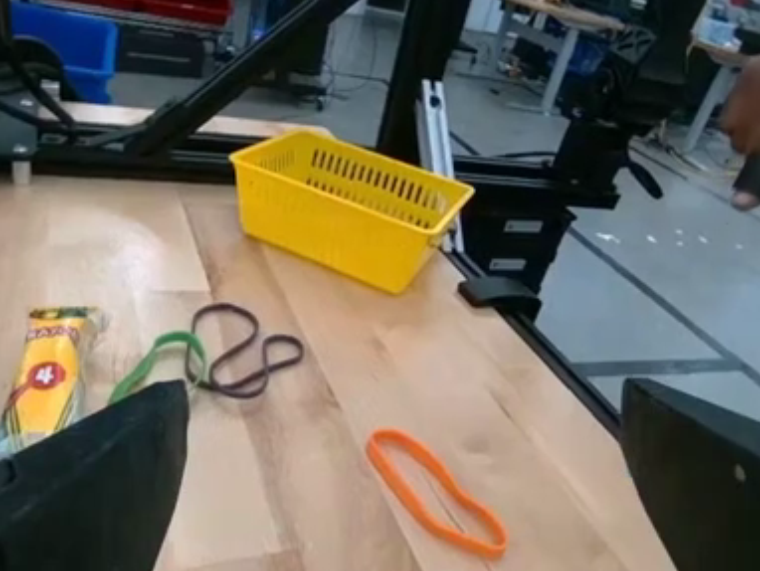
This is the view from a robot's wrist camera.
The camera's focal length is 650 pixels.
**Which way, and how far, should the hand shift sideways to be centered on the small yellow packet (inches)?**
left: 5.2

